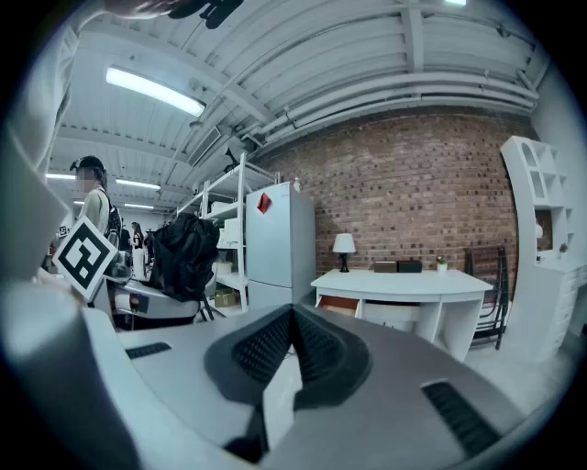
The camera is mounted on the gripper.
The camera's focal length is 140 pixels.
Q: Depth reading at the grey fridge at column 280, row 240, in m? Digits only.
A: 1.11
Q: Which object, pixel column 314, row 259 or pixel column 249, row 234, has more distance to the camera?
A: pixel column 314, row 259
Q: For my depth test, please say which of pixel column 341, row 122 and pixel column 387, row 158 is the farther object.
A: pixel column 341, row 122
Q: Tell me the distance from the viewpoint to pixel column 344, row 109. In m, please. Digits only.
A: 1.27
